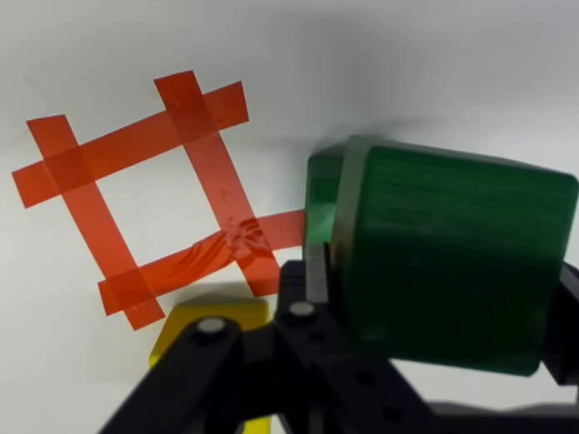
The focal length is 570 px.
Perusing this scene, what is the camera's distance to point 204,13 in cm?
25.3

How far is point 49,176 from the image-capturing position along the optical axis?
0.275 meters

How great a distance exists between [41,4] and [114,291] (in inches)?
5.43

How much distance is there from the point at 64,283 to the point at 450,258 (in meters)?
0.218

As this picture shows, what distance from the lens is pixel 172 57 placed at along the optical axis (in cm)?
25.9

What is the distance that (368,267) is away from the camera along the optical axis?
13.7 centimetres

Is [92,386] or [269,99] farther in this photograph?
[92,386]

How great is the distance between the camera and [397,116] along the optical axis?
0.870ft

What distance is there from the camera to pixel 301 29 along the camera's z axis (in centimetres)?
25.4

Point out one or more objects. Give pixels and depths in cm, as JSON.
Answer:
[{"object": "green block", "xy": [453, 265], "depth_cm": 13.5}]

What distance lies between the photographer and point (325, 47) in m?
0.257

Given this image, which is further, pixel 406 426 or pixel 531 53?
pixel 531 53

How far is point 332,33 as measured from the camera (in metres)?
0.255

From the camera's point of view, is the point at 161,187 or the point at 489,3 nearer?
the point at 489,3

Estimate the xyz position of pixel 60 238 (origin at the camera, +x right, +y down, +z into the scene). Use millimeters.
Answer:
(-112, 11, 284)

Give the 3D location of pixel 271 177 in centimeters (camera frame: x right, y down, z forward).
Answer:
(-0.9, -1.9, 27.4)

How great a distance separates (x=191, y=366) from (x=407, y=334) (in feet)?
0.191
